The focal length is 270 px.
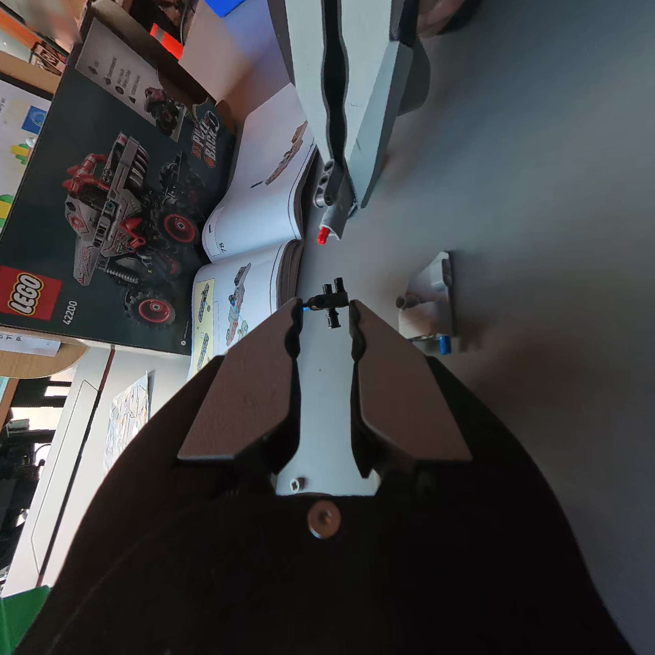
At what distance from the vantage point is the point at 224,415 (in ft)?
0.242

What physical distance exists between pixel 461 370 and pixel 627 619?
87 mm

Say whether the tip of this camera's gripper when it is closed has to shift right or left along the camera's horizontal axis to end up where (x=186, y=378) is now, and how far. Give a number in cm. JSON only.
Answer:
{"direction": "left", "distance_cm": 13.9}

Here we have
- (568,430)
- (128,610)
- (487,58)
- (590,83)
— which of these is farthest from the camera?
(487,58)

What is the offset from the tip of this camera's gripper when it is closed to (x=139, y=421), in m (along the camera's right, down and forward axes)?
(-0.213, 0.122, 0.159)

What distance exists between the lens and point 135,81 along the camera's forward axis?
0.244 meters

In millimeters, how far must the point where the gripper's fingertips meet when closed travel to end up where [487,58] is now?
167

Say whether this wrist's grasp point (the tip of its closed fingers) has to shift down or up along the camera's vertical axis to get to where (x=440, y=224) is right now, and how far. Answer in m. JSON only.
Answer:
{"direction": "up", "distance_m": 0.042}

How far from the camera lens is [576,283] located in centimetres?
11.1

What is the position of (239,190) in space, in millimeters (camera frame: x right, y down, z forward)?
(-89, -140, 280)

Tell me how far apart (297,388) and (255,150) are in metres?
0.304

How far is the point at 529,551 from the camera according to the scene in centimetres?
4.9

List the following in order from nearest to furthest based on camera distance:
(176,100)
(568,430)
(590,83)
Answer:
1. (568,430)
2. (590,83)
3. (176,100)

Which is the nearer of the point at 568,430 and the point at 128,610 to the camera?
the point at 128,610

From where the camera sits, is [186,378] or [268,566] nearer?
[268,566]

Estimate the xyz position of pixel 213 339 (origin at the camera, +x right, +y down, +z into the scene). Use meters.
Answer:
(-0.101, 0.010, 0.243)

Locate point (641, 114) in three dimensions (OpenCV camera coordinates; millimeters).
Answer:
(127, -86, 111)

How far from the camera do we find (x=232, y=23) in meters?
0.434

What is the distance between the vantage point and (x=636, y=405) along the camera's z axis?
94 millimetres

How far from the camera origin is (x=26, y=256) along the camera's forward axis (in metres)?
0.185

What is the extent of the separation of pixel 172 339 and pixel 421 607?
0.890 feet

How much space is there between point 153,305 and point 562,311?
285 millimetres

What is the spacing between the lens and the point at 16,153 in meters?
0.296

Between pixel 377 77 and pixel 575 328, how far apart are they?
0.128 metres

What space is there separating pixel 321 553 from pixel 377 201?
0.605ft

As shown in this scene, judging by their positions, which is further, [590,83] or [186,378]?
[186,378]

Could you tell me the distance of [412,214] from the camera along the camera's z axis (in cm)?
16.3
